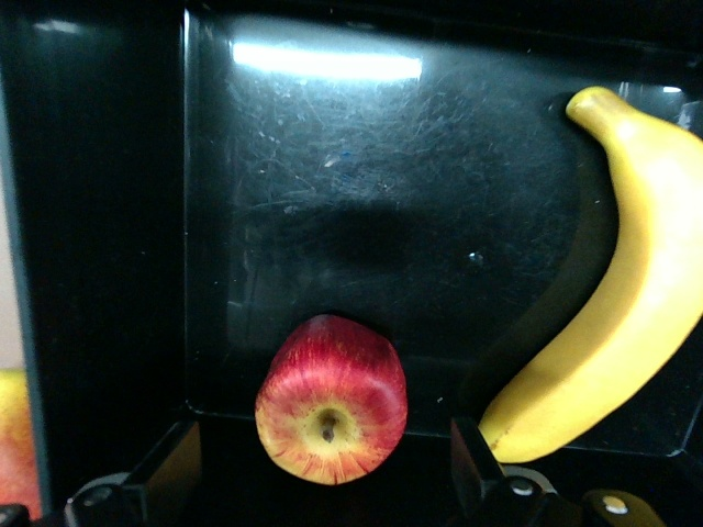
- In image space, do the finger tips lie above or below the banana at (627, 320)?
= below
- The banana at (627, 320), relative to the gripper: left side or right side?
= right
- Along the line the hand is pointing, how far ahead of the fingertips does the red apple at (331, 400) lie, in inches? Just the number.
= 0.4
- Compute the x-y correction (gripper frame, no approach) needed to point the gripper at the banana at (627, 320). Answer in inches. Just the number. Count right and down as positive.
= (5.3, -1.4)
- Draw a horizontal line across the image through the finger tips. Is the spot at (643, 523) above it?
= no
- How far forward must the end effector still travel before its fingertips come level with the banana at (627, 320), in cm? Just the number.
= 3.2
